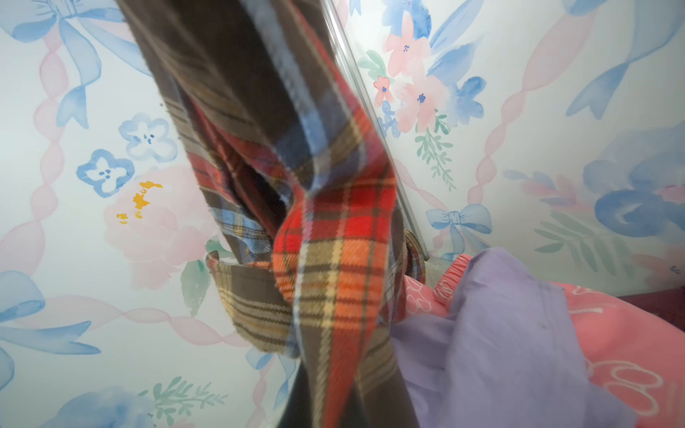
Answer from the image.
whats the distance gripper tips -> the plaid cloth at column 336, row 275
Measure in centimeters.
4.2
